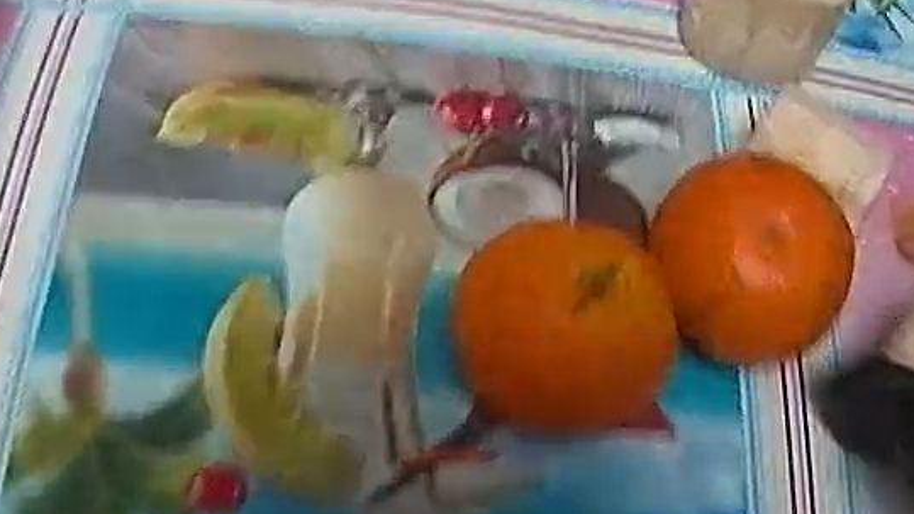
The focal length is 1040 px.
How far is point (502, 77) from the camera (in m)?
0.201
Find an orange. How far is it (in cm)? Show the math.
Position in the image: (748, 238)
Edges: (721, 157), (792, 356)
Apparent size = √((792 − 721)² + (356 − 157)²) = 211 px
Actual size ≈ 3.5 cm
Distance = focal length × actual size ÷ apparent size = 1040 × 3.5 ÷ 211 = 17.3 cm
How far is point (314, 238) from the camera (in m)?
0.178
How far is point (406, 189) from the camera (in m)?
0.185
